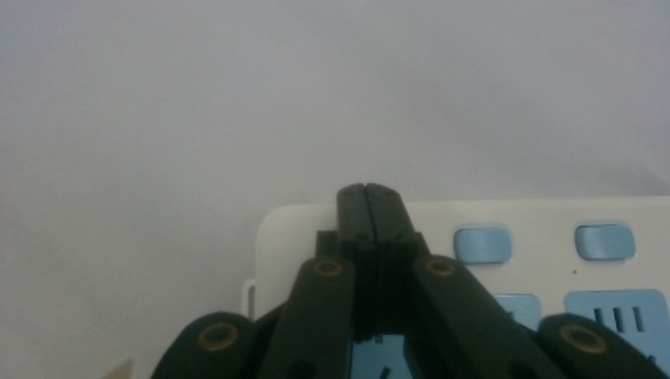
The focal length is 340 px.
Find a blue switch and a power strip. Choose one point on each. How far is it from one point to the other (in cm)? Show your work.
Blue switch: at (604, 240), depth ≈ 11.3 cm
Power strip: at (577, 248), depth ≈ 11.5 cm
Gap across the image ≈ 0.8 cm
Depth gap = 11.5 - 11.3 = 0.2 cm
Straight-line distance = √(gap across the image² + depth gap²) = √(0.8² + 0.2²) = 0.8 cm
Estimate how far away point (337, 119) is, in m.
0.153
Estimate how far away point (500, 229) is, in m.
0.113
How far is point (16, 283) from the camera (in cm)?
13.3
